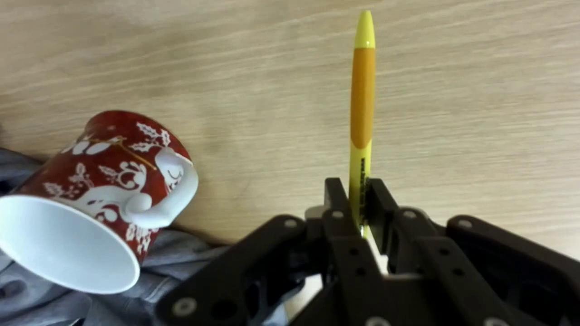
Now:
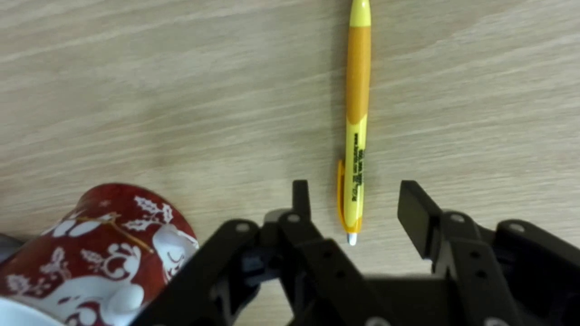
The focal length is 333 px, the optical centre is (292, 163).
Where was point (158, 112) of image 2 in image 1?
[154, 47]
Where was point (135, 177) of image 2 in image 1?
[135, 106]
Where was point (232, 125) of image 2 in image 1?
[220, 61]
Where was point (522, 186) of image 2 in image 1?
[459, 122]
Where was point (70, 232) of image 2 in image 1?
[87, 151]
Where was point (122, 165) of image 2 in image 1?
[123, 94]
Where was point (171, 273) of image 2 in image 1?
[172, 185]
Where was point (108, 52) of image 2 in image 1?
out of view
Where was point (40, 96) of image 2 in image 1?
[44, 28]
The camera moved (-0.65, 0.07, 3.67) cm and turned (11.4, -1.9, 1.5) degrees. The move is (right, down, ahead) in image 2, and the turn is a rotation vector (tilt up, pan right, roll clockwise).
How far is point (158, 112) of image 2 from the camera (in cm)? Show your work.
Match in image 1: (154, 47)
Lens distortion: small
With the camera's turn undone = (154, 47) rotated by (-11.4, 1.9, -1.5) degrees = (171, 122)
Parallax in x = 171 − 158 = 13 px
Pixels from centre = 171 − 292 = -121 px
Depth = (focal length × move right − pixels from centre × move ahead) / parallax = (333 × (-0.65) − (-121) × 3.67) / 13 = (-216.45 − (-444.07)) / 13 = 227.62 / 13 = 17.5 cm
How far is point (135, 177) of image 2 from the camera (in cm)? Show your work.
Match in image 1: (135, 106)
Lens distortion: small
With the camera's turn undone = (135, 106) rotated by (-11.4, 1.9, -1.5) degrees = (150, 177)
Parallax in x = 150 − 135 = 15 px
Pixels from centre = 150 − 292 = -142 px
Depth = (focal length × move right − pixels from centre × move ahead) / parallax = (333 × (-0.65) − (-142) × 3.67) / 15 = (-216.45 − (-521.14)) / 15 = 304.69 / 15 = 20.3 cm
